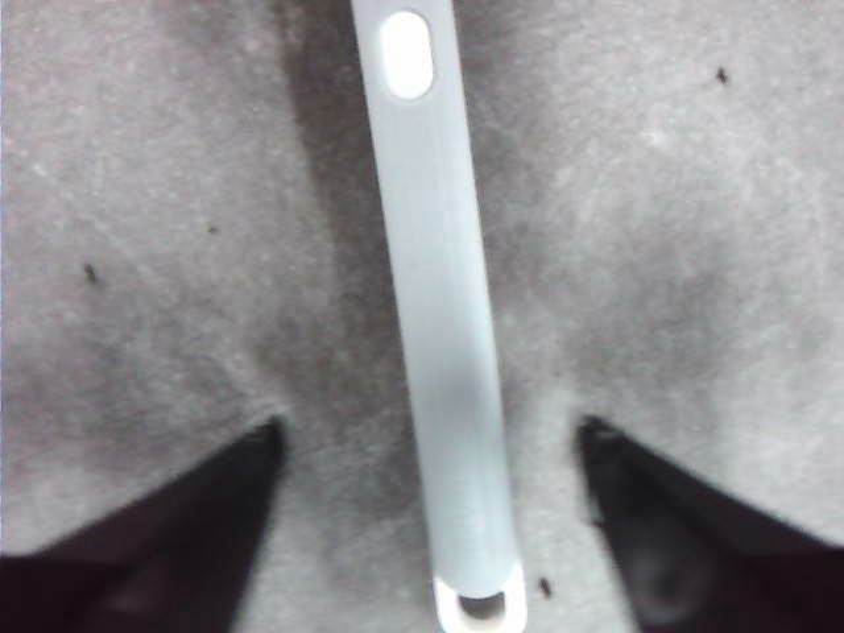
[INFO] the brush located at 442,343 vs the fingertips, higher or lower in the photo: Higher.
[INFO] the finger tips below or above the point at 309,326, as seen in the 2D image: Below.
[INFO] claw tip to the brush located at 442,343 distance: 2.6cm.
